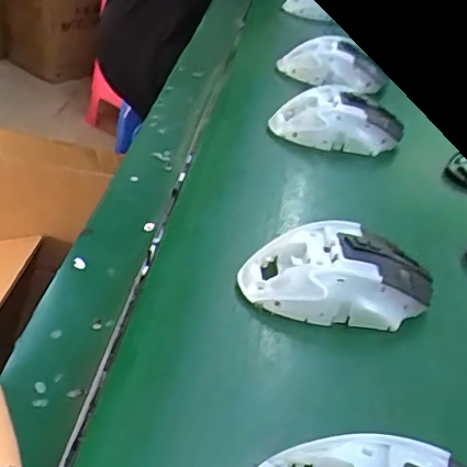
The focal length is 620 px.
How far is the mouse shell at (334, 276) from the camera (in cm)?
38.2
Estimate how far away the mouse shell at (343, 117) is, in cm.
56.8
